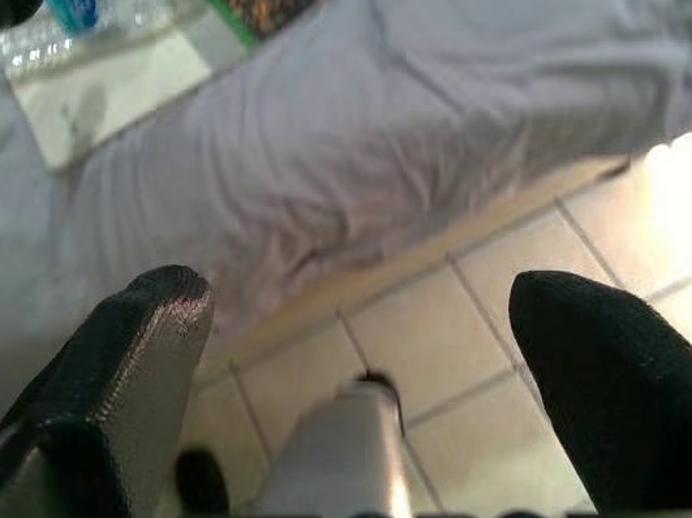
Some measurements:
depth check: point <85, 145> vs point <597, 197>, which is farther
=> Point <597, 197>.
Depth reading at point <420, 124> in cm?
=> Around 38.3cm.
Give me the range from the camera to point <154, 418>. [cm]
=> Around 7.3cm.
